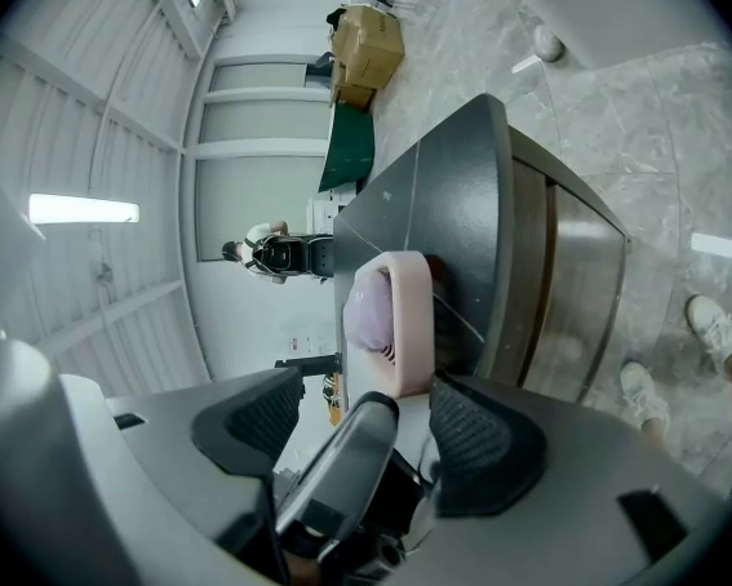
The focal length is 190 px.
How far back from the lens is the point at (354, 183)?
Answer: approximately 2.6 m
depth from camera for the point at (296, 351)
Answer: approximately 2.7 m
Guess how far the point at (214, 333) is from the lens.
Answer: approximately 2.7 m
In this image, is the point at (221, 334) over 1.2 m away from the camera? True or false?
Answer: true
Find the depth of the point at (214, 221).
Answer: approximately 2.3 m
